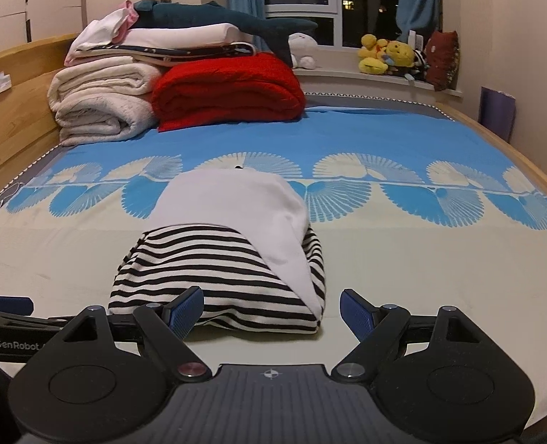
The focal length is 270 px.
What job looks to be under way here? It looks like a cloth on the bed is about to be picked up or folded.
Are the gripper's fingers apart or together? The gripper is open, with its two fingers apart.
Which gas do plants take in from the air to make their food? Plants take in carbon dioxide.
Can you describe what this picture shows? A black two-fingered gripper is held over a bed with a blue and cream sheet, where a striped and plain cloth lies in the middle and folded blankets and soft toys sit at the far end.
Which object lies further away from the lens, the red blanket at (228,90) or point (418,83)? point (418,83)
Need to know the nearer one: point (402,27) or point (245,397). point (245,397)
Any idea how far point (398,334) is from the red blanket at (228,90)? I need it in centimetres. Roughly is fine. 95
